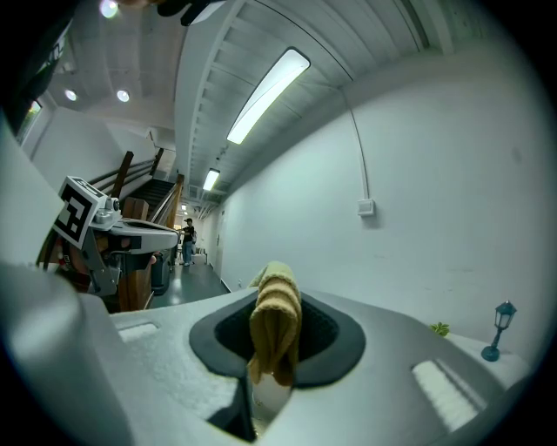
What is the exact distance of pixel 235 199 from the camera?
2848mm

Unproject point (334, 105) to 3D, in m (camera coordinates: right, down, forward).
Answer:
(0.530, -1.096, 0.940)

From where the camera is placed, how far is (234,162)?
245.8 centimetres

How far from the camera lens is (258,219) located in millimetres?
1760

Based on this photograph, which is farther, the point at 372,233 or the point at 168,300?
the point at 168,300

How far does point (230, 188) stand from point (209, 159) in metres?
1.179

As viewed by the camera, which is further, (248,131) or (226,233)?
(226,233)

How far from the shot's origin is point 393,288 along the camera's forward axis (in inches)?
18.79

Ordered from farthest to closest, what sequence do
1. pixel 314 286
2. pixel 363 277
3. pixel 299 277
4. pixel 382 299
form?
pixel 299 277
pixel 314 286
pixel 363 277
pixel 382 299

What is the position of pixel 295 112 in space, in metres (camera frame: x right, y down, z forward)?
(0.203, -1.310, 1.301)

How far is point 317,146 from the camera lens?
1063 millimetres

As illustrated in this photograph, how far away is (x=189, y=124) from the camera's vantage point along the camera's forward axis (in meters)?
1.253

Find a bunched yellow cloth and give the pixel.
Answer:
[277,314]

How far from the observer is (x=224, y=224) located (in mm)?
3247

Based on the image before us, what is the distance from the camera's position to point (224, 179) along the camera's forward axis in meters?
3.254

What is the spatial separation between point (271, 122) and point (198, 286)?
3186 mm

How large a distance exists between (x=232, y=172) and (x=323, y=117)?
7.850 ft

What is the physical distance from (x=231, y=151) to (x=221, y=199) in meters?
2.322
